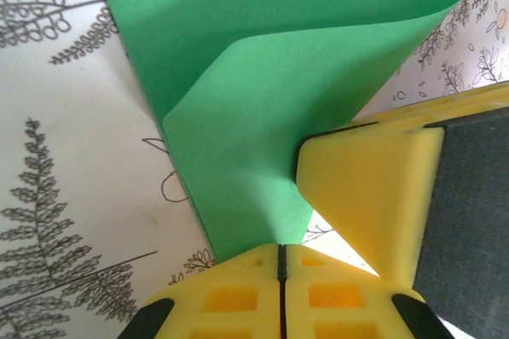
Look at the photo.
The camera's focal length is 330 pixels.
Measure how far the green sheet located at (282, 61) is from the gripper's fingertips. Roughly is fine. It measures 2 inches.
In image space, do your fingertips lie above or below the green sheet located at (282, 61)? The fingertips appear below the green sheet located at (282, 61) in the shot.
